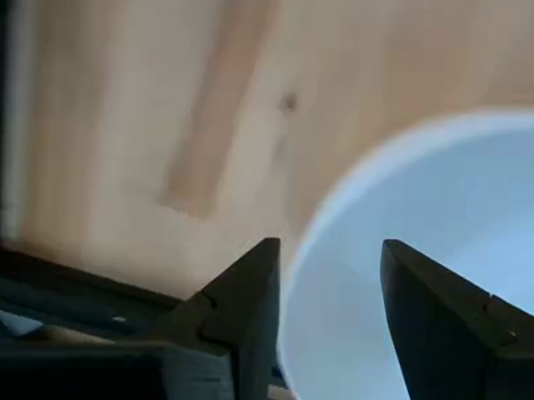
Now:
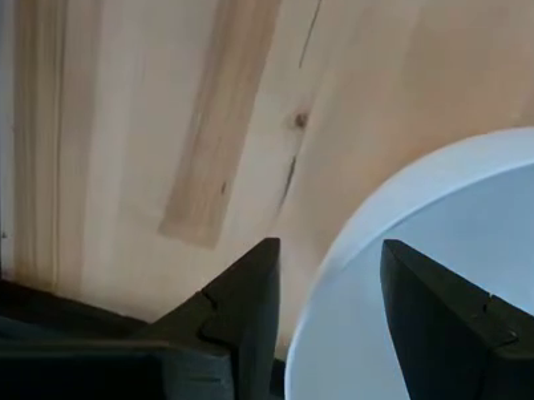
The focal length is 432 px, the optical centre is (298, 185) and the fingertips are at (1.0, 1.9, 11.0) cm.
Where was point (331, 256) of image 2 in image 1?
[316, 225]
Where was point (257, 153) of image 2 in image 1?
[251, 132]
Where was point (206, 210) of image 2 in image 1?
[203, 184]
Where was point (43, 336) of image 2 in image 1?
[45, 300]
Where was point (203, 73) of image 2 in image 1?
[205, 62]
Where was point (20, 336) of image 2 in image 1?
[25, 300]
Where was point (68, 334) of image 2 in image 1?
[70, 298]
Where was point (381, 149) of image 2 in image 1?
[360, 129]
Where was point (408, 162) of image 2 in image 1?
[383, 140]
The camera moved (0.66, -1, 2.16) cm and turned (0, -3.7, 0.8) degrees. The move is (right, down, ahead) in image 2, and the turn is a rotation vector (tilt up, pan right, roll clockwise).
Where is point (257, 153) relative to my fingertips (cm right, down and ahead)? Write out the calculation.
Match in image 1: (251, 132)
Lens distortion: small
With the camera's turn undone = (251, 132) rotated by (0, 3.7, -0.8) degrees = (278, 133)
Parallax in x = 278 - 257 = 21 px
Pixels from centre = 278 - 298 = -20 px
Depth = (focal length * move right - pixels from centre * move ahead) / parallax = (432 * 0.66 - (-20) * 2.16) / 21 = (285.12 - (-43.2)) / 21 = 328.32 / 21 = 15.6 cm
Right of the camera = (x - centre x) * depth / focal length = (257 - 298) * 15.6 / 432 = -1.5 cm
Down from the camera = (y - centre y) * depth / focal length = (153 - 185) * 15.6 / 432 = -1.2 cm
From the fingertips = (right, down, depth) - fingertips = (-1.5, -1.2, 15.6) - (1.0, 1.9, 11.0) = (-2.5, -3.1, 4.6) cm
Between the fingers? no
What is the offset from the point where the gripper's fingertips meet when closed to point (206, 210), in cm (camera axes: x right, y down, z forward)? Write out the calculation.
Match in image 1: (203, 184)
Lens distortion: small
With the camera's turn undone = (203, 184) rotated by (0, 3.7, -0.8) degrees = (232, 185)
Parallax in x = 232 - 206 = 26 px
Pixels from centre = 232 - 298 = -66 px
Depth = (focal length * move right - pixels from centre * move ahead) / parallax = (432 * 0.66 - (-66) * 2.16) / 26 = (285.12 - (-142.56)) / 26 = 427.68 / 26 = 16.4 cm
Right of the camera = (x - centre x) * depth / focal length = (206 - 298) * 16.4 / 432 = -3.5 cm
Down from the camera = (y - centre y) * depth / focal length = (210 - 185) * 16.4 / 432 = 0.9 cm
From the fingertips = (right, down, depth) - fingertips = (-3.5, 0.9, 16.4) - (1.0, 1.9, 11.0) = (-4.5, -1.0, 5.4) cm
Between the fingers? no
